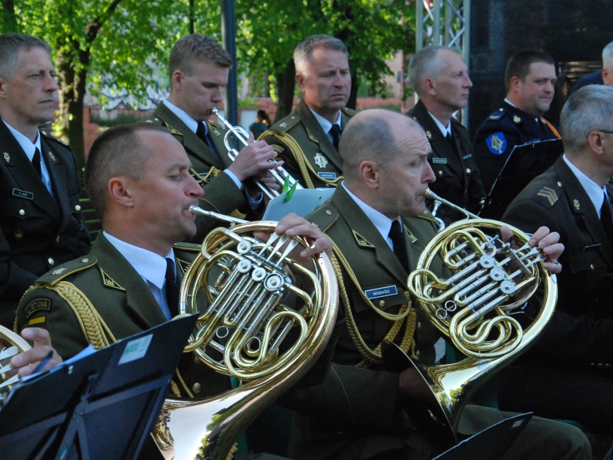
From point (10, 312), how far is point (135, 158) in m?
1.37

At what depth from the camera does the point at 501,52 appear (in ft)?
32.6

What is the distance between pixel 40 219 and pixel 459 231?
80.4 inches

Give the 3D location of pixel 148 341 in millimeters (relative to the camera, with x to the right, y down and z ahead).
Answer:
(-351, 248, 1868)

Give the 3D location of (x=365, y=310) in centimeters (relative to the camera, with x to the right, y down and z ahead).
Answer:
(23, 31, 322)

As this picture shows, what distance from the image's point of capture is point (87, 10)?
15.5 meters

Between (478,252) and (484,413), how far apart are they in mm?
658

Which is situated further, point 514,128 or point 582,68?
point 582,68

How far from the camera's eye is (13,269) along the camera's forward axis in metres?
3.84

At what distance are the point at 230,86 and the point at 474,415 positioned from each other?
3377mm

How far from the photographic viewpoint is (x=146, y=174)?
2.88 m

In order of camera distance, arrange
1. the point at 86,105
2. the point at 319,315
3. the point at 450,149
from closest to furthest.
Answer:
the point at 319,315, the point at 450,149, the point at 86,105

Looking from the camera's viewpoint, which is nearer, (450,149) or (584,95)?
(584,95)

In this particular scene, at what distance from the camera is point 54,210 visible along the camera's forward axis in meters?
4.10

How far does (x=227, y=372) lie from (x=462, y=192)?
3433 millimetres

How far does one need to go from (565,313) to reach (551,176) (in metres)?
0.76

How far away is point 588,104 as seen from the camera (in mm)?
4189

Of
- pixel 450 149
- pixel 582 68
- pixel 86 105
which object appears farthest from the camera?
pixel 86 105

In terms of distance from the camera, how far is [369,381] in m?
3.01

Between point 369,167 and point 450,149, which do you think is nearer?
point 369,167

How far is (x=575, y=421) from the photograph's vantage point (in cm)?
366

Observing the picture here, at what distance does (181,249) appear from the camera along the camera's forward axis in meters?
3.17

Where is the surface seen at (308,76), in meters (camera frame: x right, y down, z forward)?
(0.01, -0.95, 5.16)
